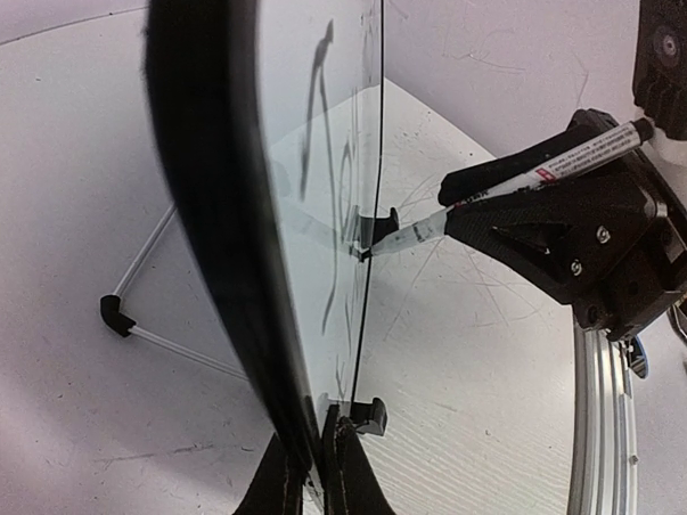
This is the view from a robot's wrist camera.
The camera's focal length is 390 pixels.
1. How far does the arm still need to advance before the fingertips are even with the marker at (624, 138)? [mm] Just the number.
58
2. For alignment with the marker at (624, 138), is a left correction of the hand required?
no
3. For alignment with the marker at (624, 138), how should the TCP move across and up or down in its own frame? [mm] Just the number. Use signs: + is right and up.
120, 71
